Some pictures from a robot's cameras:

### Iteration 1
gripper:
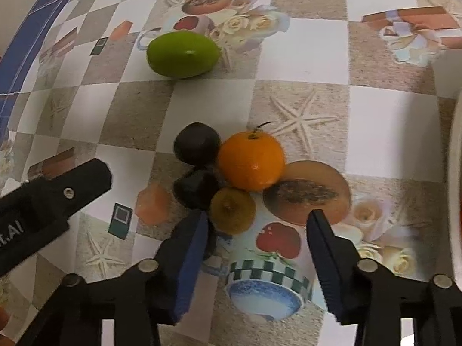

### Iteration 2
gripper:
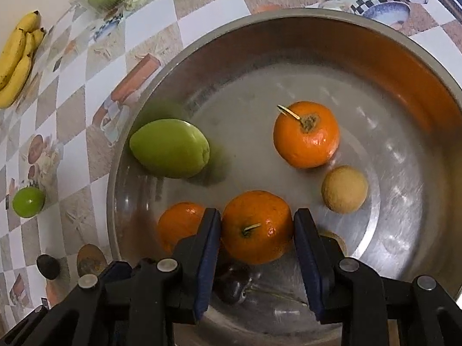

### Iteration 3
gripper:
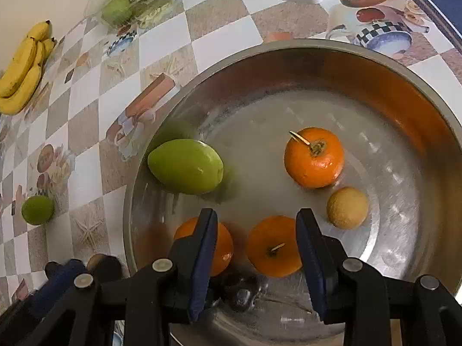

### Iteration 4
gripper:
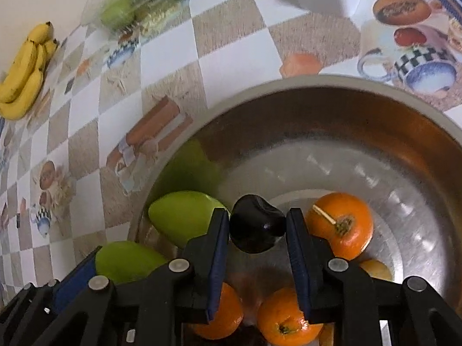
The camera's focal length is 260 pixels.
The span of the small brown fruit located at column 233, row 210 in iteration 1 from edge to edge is 2.5 cm.
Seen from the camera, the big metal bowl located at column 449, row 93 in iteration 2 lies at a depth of 11.1 cm.
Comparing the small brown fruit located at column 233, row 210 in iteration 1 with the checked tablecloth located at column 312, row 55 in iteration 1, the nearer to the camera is the small brown fruit.
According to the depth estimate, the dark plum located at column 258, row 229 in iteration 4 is 11.7 cm from the camera.
